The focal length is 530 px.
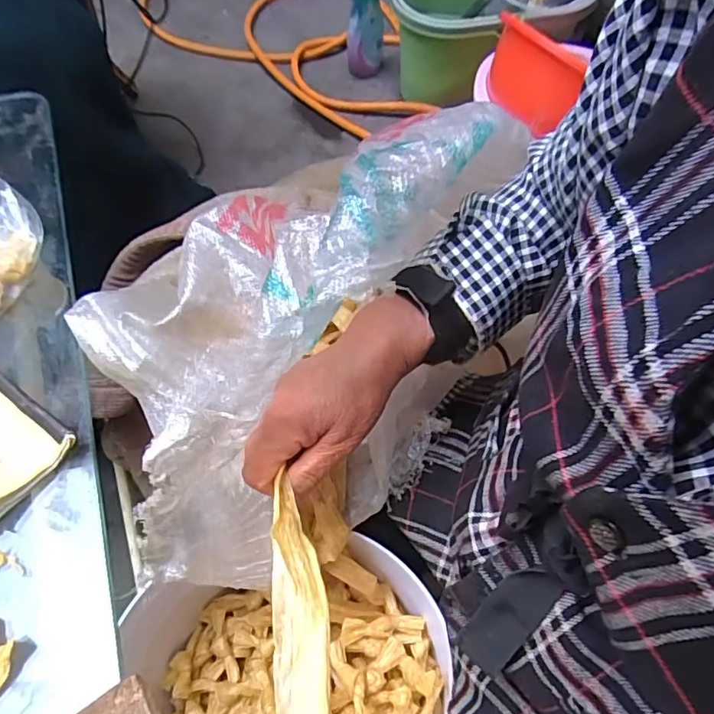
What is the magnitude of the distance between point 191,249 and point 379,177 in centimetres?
18.2

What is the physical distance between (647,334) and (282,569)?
19.2cm

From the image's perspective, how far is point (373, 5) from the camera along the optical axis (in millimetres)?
1391

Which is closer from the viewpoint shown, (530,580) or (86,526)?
(530,580)

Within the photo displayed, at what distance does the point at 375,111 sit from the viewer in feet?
4.597

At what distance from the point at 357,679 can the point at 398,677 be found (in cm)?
5.2

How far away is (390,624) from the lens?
1.519 feet

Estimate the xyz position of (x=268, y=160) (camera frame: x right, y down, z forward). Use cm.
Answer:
(-21.9, -47.9, 137.4)

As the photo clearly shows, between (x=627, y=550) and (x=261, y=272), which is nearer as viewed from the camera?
(x=627, y=550)

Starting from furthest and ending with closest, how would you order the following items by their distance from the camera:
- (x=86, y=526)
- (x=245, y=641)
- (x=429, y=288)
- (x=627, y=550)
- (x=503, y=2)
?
(x=503, y=2) > (x=245, y=641) > (x=86, y=526) > (x=429, y=288) > (x=627, y=550)

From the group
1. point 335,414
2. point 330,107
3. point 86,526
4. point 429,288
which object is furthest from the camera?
point 330,107

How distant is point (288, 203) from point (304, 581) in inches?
21.61

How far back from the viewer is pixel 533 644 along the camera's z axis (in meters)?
0.288

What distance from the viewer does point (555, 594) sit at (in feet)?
0.906

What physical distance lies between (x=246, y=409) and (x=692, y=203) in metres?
0.215

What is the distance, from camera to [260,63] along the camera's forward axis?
152.6 cm

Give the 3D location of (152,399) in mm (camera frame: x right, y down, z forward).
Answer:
(-161, 35, 413)

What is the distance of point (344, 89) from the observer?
1.471 metres

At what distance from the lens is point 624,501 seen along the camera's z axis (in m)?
0.171

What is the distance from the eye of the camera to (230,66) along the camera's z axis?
5.085 feet

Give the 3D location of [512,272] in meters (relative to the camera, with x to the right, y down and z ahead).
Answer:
(0.096, -0.051, 0.336)

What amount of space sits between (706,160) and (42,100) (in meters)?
0.727

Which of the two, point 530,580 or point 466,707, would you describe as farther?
point 466,707
